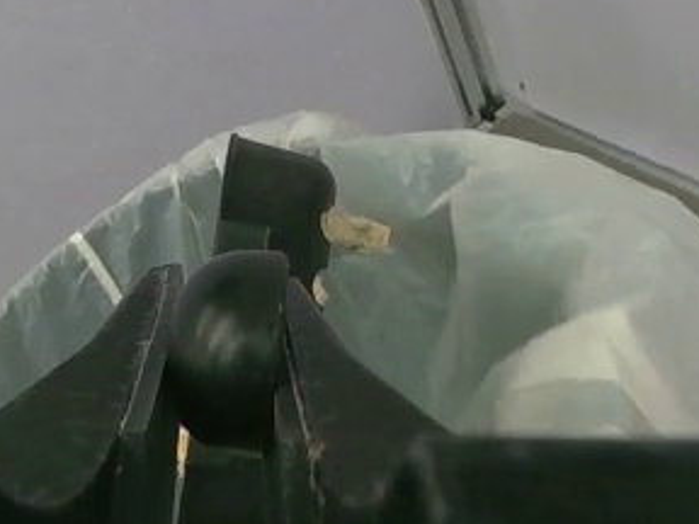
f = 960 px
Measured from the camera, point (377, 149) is 0.352 m away.
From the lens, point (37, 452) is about 0.078 m away.
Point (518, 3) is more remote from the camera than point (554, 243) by 0.445 m.
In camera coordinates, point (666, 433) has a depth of 0.196 m.
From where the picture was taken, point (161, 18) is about 0.660 m away.
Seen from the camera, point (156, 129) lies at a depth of 0.696 m.
